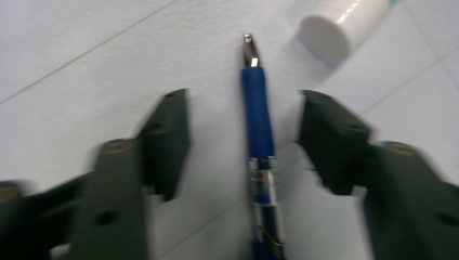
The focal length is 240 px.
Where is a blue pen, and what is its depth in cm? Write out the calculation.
Position in the image: (269, 241)
Edges: (249, 148), (273, 146)
Apparent size = √((273 − 249)² + (148 − 146)²) = 24 px
Physical size ≈ 1.0 cm
Distance = focal length × physical size / apparent size = 240 × 1.0 / 24 = 10.0 cm
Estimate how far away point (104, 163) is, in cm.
6.3
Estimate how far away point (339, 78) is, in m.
0.11
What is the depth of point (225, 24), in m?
0.11
